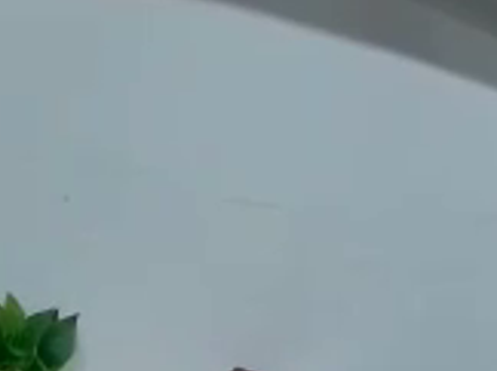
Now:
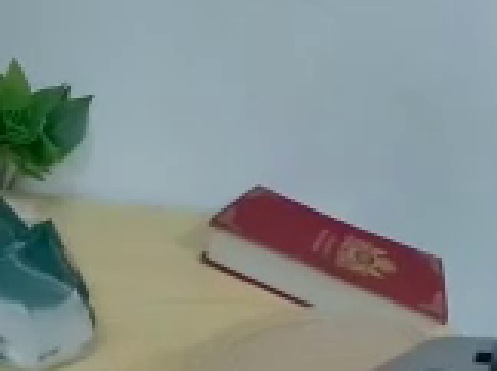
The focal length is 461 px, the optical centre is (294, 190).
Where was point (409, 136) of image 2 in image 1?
[373, 297]
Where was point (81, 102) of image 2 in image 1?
[69, 320]
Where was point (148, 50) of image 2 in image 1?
[119, 271]
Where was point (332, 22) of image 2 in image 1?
[278, 217]
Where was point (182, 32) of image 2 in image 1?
[146, 252]
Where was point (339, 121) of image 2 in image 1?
[301, 299]
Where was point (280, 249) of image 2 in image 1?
out of view
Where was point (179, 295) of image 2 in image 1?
out of view
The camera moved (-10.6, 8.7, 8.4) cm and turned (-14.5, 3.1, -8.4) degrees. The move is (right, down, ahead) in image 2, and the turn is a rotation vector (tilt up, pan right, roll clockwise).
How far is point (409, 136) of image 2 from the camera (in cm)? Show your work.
Same point in image 1: (373, 297)
Lens distortion: small
With the camera's turn undone = (373, 297) rotated by (14.5, -3.1, 8.4) degrees = (338, 187)
Disparity in x = 338 - 409 = -71 px
Pixels from centre = 338 - 294 = 44 px
Depth = (focal length · move right - pixels from centre · move ahead) / disparity = (461 · (-10.6) - 44 · 8.4) / (-71) = (-4886.6 - 369.6) / (-71) = -5256.2 / (-71) = 74.0 cm
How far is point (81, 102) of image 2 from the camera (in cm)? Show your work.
Same point in image 1: (69, 320)
Lens distortion: too large to triangulate
Depth by eye ≈ 51.7 cm
